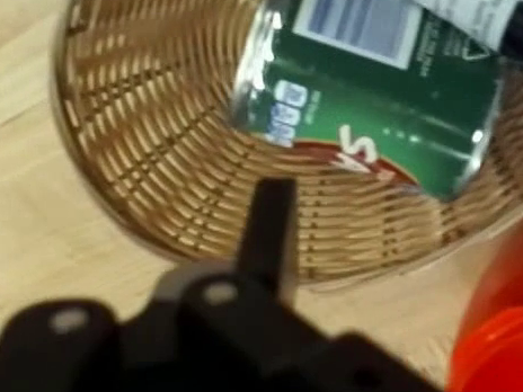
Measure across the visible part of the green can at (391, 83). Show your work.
Real size ≈ 7.5 cm
Opposite edges: (250, 26), (494, 125)
Apparent size = √((494 - 250)² + (125 - 26)²) = 263 px
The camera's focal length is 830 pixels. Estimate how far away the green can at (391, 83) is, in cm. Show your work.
Depth = focal length · real size / apparent size = 830 · 7.5 / 263 = 23.7 cm
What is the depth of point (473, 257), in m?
0.357
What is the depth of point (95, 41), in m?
0.267
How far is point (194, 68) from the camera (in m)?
0.305
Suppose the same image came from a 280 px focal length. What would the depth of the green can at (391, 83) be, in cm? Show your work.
Depth = focal length · real size / apparent size = 280 · 7.5 / 263 = 8.0 cm
